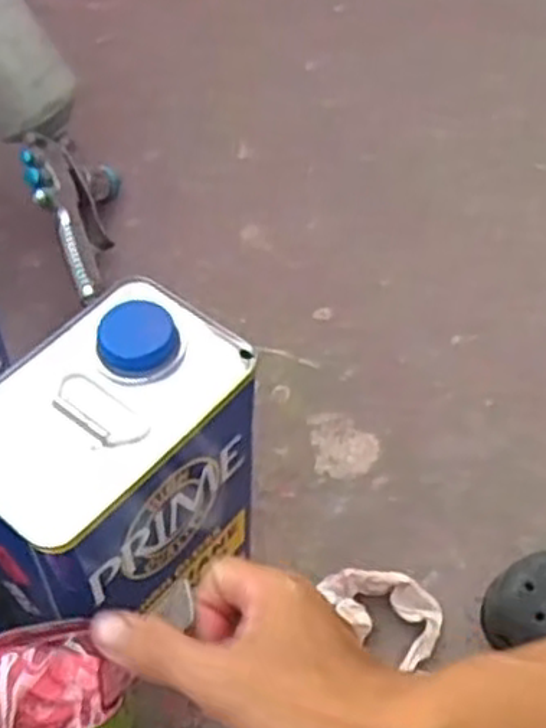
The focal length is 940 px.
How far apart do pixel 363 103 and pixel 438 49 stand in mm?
131

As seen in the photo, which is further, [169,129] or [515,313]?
[169,129]

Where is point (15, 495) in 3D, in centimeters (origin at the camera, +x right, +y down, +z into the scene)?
(-13.2, 6.7, 47.1)

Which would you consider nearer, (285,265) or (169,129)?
(285,265)

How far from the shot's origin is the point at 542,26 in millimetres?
1177

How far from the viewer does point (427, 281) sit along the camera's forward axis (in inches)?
35.74

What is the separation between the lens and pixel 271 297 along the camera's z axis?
894 mm

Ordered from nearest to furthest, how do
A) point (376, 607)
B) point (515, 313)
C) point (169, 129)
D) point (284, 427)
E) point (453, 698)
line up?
1. point (453, 698)
2. point (376, 607)
3. point (284, 427)
4. point (515, 313)
5. point (169, 129)

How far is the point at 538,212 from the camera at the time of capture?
976 mm

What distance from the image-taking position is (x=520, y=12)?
1.19 metres

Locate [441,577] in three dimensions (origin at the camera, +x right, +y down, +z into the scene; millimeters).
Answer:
(130, 165, 717)

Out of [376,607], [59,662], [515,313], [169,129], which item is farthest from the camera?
[169,129]

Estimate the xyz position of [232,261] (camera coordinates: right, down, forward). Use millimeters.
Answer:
(-39, -96, 925)

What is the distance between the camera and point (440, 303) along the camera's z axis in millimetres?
891

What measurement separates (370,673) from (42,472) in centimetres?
19.9

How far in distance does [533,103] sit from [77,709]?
852mm

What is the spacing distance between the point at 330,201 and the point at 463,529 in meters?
0.38

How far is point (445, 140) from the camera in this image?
103.4cm

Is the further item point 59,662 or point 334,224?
point 334,224

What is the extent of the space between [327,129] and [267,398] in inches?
14.65

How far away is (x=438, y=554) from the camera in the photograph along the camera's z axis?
28.80 inches

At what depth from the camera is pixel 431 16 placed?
1.18m

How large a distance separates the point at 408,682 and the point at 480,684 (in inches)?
1.28
